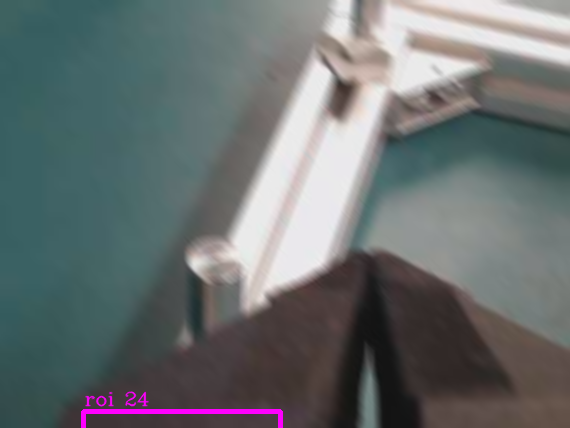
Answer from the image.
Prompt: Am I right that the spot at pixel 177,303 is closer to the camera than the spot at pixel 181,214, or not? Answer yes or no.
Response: yes

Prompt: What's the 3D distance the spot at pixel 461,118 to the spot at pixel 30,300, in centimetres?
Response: 16.5 centimeters

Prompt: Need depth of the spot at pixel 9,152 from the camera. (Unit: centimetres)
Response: 31.6 centimeters

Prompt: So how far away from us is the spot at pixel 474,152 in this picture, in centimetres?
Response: 33.1 centimeters

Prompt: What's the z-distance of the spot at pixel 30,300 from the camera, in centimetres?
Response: 27.5 centimeters

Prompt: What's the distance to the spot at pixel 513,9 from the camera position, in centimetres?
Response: 36.1 centimeters

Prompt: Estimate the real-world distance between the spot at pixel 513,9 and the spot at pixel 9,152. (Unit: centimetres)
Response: 19.2 centimeters

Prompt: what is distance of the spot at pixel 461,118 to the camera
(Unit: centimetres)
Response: 34.5 centimeters

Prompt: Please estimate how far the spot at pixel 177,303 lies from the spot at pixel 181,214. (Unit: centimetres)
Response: 16.9 centimeters

